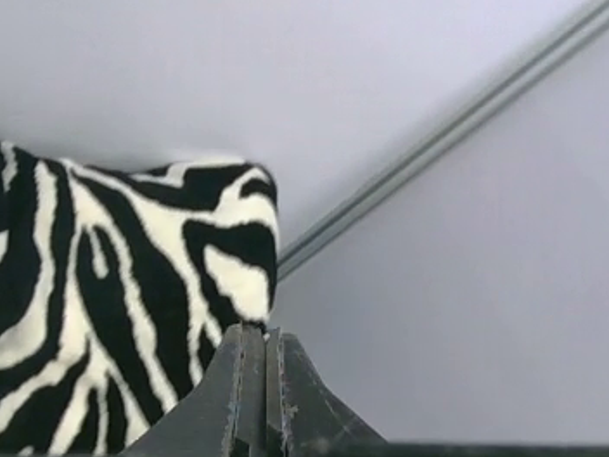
The vector from the surface at (526, 255) to the surface at (191, 227) has a length of 43.7 centimetres.
Ranking the surface at (191, 227) and the surface at (526, 255) by depth, the farther comes out as the surface at (526, 255).
The segment joining the surface at (154, 371) and the surface at (580, 276) has a length of 51.1 centimetres.
Looking through the camera, the surface at (333, 357) is about 99.5 centimetres away.
Taking depth into account, the surface at (333, 357) and the surface at (445, 262) are 22.2 centimetres apart.
Given the surface at (154, 371) and the surface at (445, 262), the farther one from the lens is the surface at (445, 262).
In this image, the depth of the surface at (239, 257) is roughly 68.7 centimetres.
In camera coordinates, the surface at (580, 276) has a depth of 80.8 centimetres.
